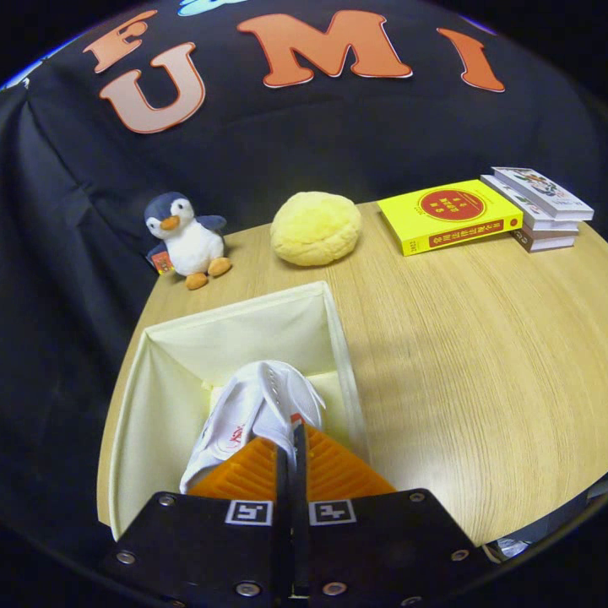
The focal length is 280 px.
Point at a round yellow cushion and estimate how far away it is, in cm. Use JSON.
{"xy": [316, 228], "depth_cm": 41.9}
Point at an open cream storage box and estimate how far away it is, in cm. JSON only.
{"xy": [146, 397], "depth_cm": 22.4}
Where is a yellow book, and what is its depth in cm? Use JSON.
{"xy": [448, 215], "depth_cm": 41.4}
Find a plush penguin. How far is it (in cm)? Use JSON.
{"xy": [186, 239], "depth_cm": 50.5}
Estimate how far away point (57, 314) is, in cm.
62.6
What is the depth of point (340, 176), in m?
0.616
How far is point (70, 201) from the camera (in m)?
0.599
